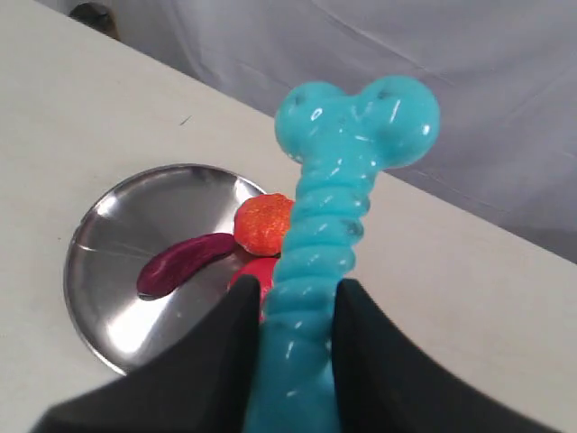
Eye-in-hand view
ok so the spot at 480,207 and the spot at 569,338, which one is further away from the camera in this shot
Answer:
The spot at 480,207
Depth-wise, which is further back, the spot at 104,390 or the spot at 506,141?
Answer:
The spot at 506,141
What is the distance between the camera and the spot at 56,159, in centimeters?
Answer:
Around 55.1cm
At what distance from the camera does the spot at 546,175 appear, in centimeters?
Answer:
Around 104.6cm
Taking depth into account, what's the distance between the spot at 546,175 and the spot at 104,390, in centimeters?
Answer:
Around 117.1cm
